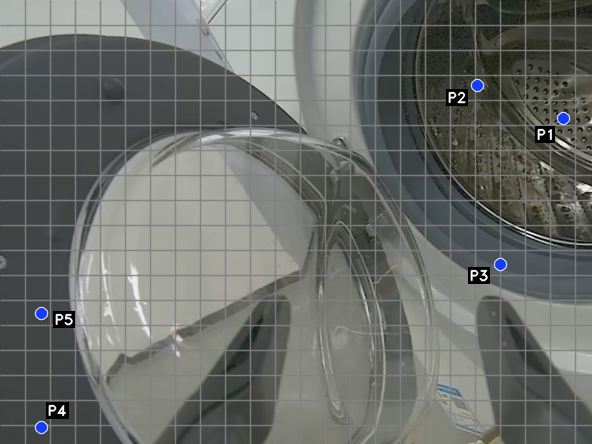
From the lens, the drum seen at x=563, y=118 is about 56 cm away.
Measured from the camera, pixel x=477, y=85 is 56 cm away.
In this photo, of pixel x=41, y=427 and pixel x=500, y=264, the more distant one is pixel x=500, y=264.
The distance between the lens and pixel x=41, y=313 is 23 cm.
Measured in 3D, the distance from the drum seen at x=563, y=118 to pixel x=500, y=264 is 24 cm.
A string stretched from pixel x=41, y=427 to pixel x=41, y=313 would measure 5 cm.
